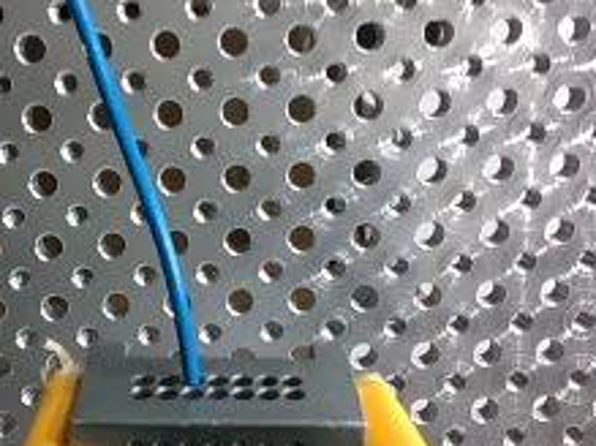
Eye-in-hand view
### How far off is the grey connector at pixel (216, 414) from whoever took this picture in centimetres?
11.6 centimeters

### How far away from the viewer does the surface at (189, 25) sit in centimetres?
24.5 centimeters

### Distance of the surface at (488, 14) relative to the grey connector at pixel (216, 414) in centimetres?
17.6 centimeters

